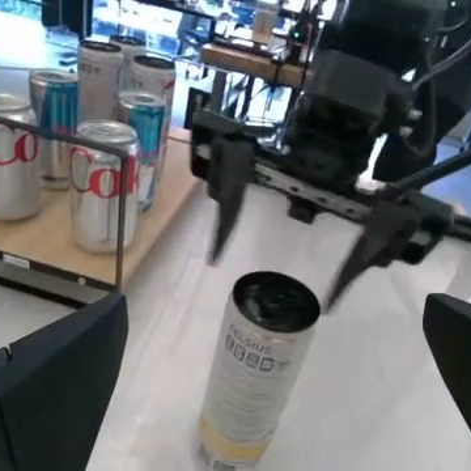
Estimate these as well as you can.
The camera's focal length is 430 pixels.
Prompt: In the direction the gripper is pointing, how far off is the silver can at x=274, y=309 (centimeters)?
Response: 12

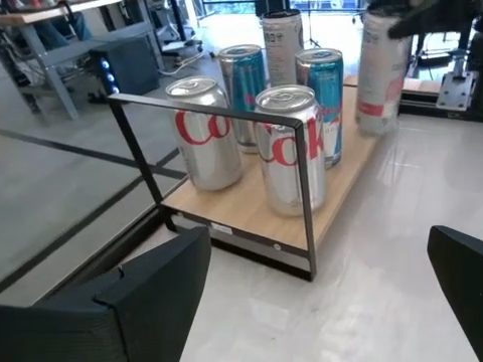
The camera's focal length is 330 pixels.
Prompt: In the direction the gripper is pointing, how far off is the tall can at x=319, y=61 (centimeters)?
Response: 26

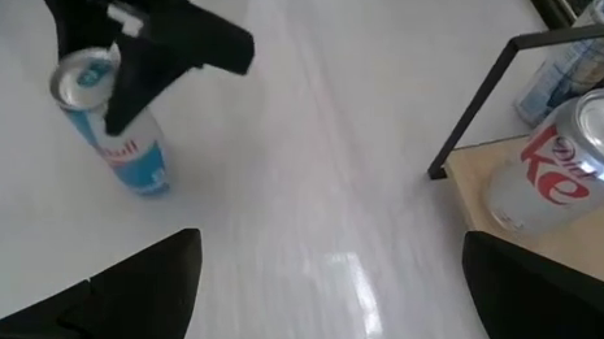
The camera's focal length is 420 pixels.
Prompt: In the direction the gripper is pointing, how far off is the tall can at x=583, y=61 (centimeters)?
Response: 29

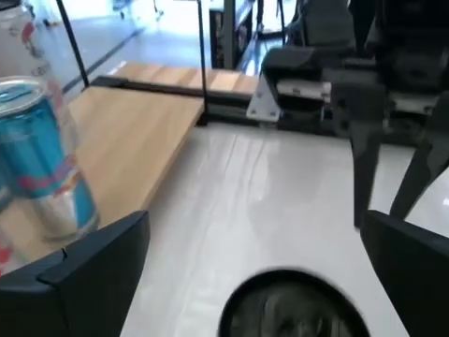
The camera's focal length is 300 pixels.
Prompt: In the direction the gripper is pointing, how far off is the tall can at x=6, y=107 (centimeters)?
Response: 9

